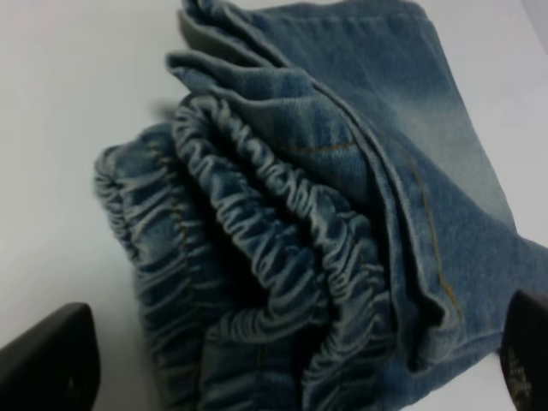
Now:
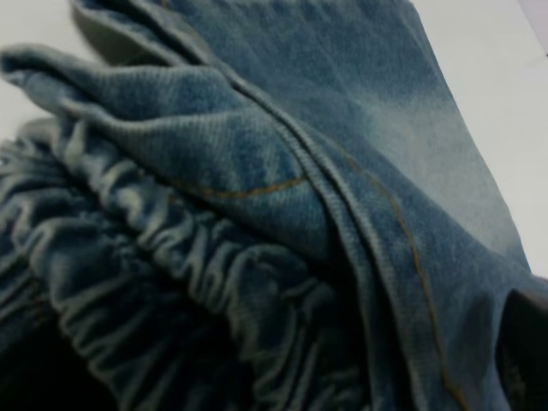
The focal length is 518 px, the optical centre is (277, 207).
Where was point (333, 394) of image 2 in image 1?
on the gripper
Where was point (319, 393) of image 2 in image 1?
on the gripper
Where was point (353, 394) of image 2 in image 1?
on the gripper
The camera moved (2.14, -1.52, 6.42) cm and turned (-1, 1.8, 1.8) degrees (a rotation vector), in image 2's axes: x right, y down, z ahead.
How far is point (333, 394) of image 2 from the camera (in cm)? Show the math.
Same point in image 1: it moves with the camera, so can't triangulate
Depth by eye: about 8.3 cm
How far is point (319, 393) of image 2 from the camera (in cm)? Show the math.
Same point in image 1: it moves with the camera, so can't triangulate
Depth by eye: about 8.3 cm
